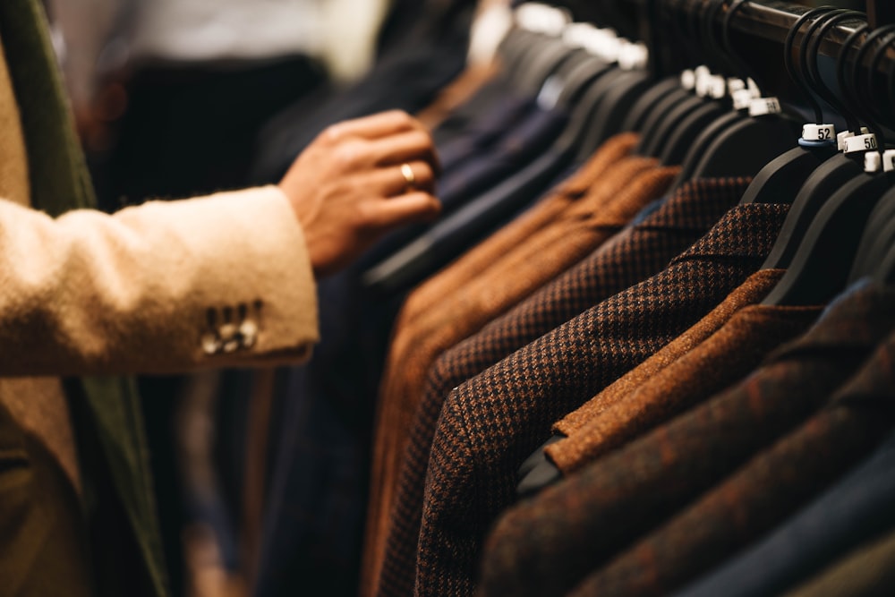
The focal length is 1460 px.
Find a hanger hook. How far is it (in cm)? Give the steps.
Pixel: (814, 63)
Endpoints: (823, 16), (856, 133)
Size in the image = √((856 - 823)² + (133 - 16)²) = 122 px
Actual size ≈ 9.0 cm
Distance = focal length × actual size / size in the image = 1460 × 9.0 / 122 = 107.7 cm
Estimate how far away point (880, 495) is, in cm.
80.8
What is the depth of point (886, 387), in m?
0.836
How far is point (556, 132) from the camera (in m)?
1.590
